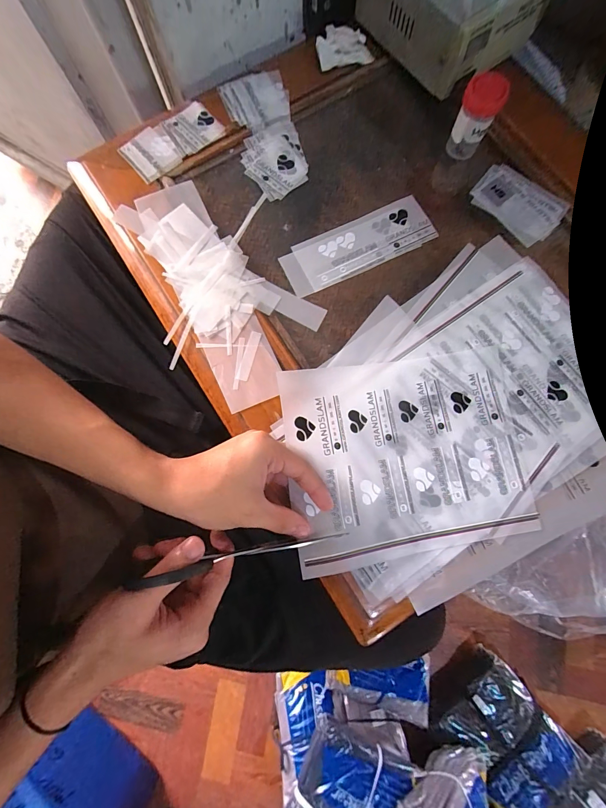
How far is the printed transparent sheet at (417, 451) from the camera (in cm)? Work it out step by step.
Edges: (290, 485), (548, 456)
True span ≈ 25.3 cm
Apparent span = √((548 − 290)² + (485 − 456)²) = 260 px
Focal length ≈ 340 px
Distance from the camera = focal length × true span / apparent span = 340 × 25.3 / 260 = 33.1 cm
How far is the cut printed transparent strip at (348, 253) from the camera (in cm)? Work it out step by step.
Edges: (286, 278), (427, 216)
True span ≈ 17.9 cm
Apparent span = √((427 − 286)² + (278 − 216)²) = 154 px
Distance from the camera = focal length × true span / apparent span = 340 × 17.9 / 154 = 39.5 cm
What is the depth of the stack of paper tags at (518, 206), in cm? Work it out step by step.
Edges: (482, 175), (552, 232)
True span ≈ 10.7 cm
Apparent span = √((552 − 482)² + (232 − 175)²) = 90 px
Distance from the camera = focal length × true span / apparent span = 340 × 10.7 / 90 = 40.4 cm
